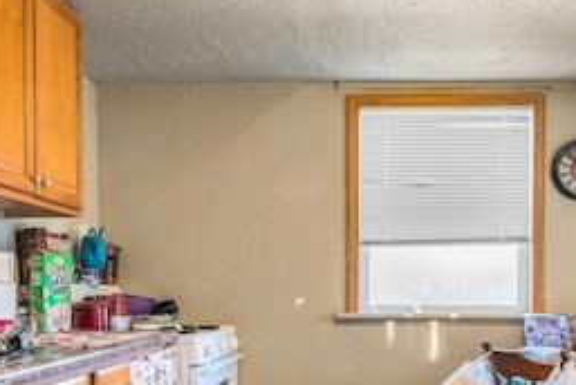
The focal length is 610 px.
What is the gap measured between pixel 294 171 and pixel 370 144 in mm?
447

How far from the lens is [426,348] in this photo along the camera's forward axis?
10.5 feet

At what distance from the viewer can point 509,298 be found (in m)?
3.27

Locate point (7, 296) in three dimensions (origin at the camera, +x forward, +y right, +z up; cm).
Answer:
(226, -99, -39)

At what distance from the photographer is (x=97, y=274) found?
3218mm

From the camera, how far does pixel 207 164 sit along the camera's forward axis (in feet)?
11.5

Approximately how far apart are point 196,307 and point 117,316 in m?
0.53

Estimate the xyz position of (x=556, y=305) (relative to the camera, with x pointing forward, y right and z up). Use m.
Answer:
(3.17, 1.48, -0.62)

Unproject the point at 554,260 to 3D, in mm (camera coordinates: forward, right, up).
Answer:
(3219, 1476, -382)

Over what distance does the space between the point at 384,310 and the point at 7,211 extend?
6.20ft

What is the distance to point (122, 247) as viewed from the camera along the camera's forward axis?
3.49m

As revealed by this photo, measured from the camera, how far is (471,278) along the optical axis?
3.30 metres

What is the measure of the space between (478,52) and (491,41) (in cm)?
14

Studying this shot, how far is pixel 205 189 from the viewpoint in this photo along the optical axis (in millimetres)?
3490

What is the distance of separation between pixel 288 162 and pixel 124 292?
116 cm

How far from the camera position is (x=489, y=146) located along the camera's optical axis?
337 centimetres

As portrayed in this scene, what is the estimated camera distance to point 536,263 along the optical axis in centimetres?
322

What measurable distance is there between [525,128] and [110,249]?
2362 millimetres
